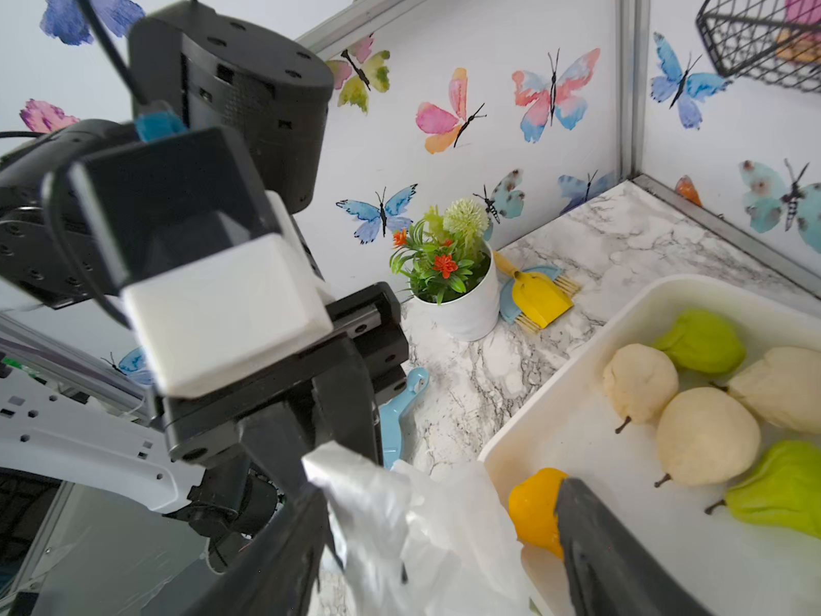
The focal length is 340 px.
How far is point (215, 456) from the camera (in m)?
0.123
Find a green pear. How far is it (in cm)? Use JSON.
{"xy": [804, 493], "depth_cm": 26.7}
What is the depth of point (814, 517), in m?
0.262
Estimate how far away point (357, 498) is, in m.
0.094
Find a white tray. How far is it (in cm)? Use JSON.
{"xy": [749, 570], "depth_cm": 29.2}
